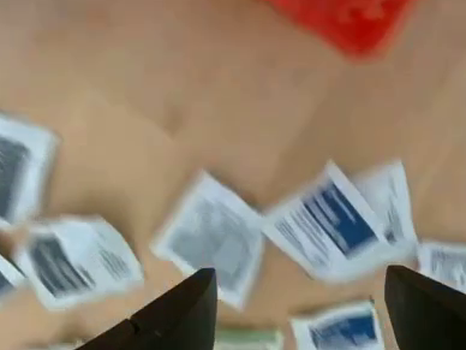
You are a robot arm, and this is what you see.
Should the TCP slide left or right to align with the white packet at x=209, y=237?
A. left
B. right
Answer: A.
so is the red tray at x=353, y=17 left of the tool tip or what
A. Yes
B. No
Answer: B.
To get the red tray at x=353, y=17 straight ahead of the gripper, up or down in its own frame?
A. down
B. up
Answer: B.
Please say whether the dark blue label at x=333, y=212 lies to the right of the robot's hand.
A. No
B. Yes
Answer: B.
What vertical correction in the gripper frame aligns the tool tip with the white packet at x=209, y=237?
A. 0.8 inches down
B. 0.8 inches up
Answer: A.
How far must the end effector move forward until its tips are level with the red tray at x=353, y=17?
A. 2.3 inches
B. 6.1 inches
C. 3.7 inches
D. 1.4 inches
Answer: D.
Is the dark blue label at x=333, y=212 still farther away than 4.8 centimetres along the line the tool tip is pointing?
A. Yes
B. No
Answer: A.
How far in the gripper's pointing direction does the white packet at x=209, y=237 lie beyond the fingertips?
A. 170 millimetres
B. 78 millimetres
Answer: B.
